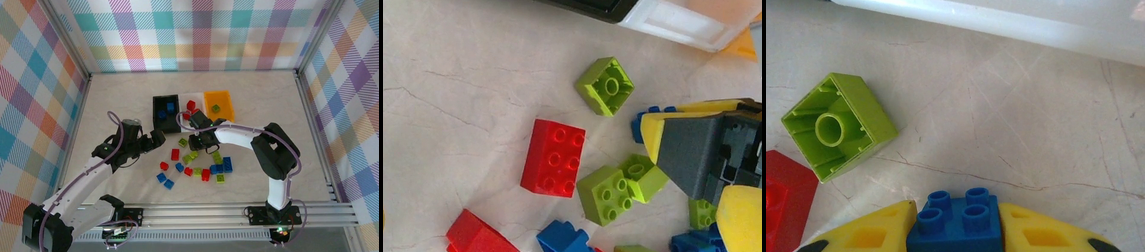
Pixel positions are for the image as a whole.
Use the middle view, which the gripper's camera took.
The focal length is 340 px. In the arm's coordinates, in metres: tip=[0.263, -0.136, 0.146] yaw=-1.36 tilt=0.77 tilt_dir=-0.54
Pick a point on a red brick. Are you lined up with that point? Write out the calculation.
Red brick: at (553, 158)
Spot straight below the gripper: (429, 152)
Gap right in the picture ~ 0.074 m
Gap up in the picture ~ -0.008 m
Picture right, in the arm's axes = (cos(yaw), sin(yaw)) = (cos(-1.36), sin(-1.36)) = (0.209, -0.978)
Picture up, in the arm's axes = (-sin(yaw), cos(yaw)) = (0.978, 0.209)
Move = gap right * picture right + gap up * picture up = 0.074 * (0.209, -0.978) + (-0.008) * (0.978, 0.209) = (0.008, -0.074) m
Target = tip + move = (0.263, -0.136) + (0.008, -0.074) = (0.271, -0.210) m
Distance to move = sqrt(0.008**2 + (-0.074)**2) = 0.074 m
Lined up (within 0.02 m)? 0.074 >= 0.02, so no
